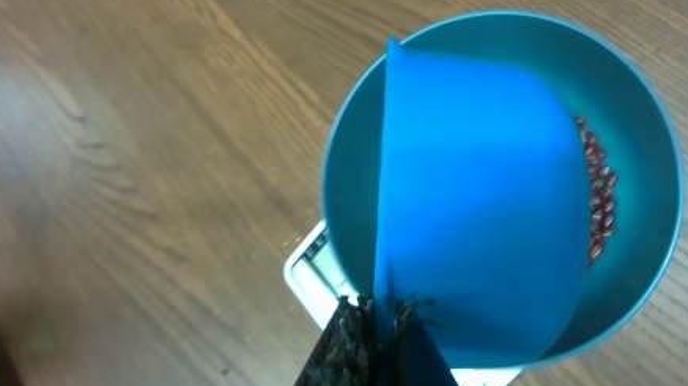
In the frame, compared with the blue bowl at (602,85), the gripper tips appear lower.
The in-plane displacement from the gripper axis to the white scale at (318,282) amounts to 4.9 cm left and 15.8 cm down.
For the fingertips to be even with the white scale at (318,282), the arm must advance 20.4 cm.
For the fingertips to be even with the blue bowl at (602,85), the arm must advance 17.6 cm.
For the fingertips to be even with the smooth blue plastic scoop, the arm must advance 1.2 cm.
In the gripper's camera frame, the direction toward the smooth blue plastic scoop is up.
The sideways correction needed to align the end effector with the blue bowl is 10.7 cm right.
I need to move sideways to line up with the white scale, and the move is 4.9 cm left.
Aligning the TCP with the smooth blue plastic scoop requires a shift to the right.
